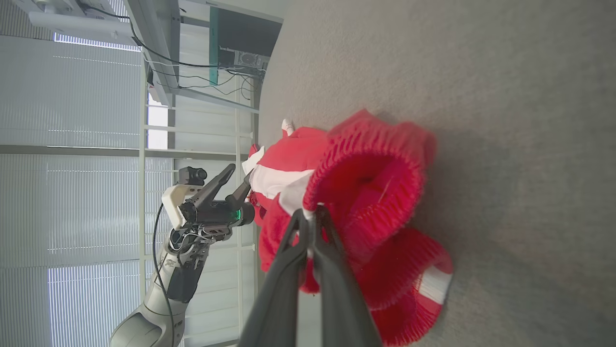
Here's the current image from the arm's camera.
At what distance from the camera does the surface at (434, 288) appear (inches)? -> The depth is 4.6 in.
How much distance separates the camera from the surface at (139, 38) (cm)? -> I'd say 80.3 cm.
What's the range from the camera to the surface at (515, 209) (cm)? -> Depth: 8.8 cm.
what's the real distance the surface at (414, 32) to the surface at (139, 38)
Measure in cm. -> I get 100.7 cm.
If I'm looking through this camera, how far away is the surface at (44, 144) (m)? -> Close to 1.443 m.
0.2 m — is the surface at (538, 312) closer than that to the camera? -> Yes.
